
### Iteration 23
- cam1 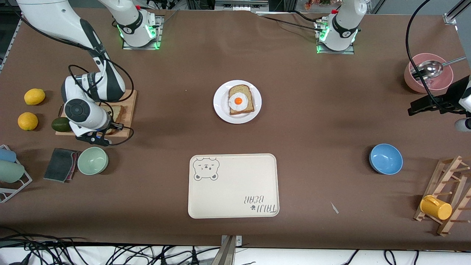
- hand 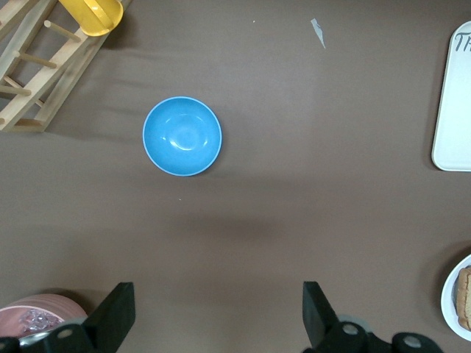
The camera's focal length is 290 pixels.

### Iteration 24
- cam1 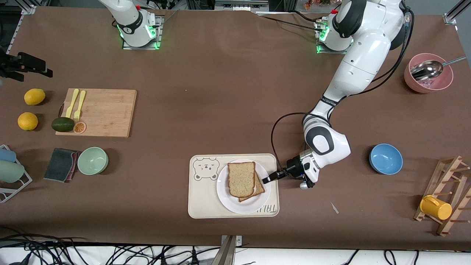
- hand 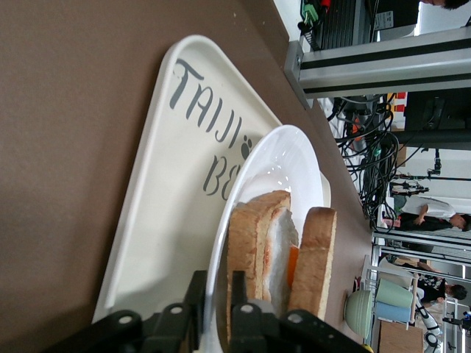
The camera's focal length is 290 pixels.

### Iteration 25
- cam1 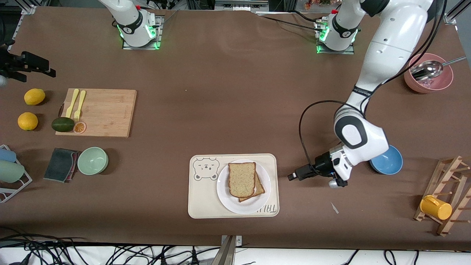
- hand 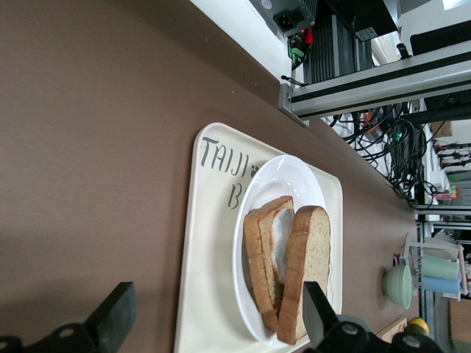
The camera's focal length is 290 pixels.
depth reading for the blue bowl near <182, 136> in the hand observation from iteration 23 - 0.522 m
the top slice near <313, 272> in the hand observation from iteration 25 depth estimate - 0.314 m
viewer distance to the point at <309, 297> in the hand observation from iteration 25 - 0.131 m
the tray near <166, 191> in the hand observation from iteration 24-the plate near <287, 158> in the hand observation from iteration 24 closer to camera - the tray
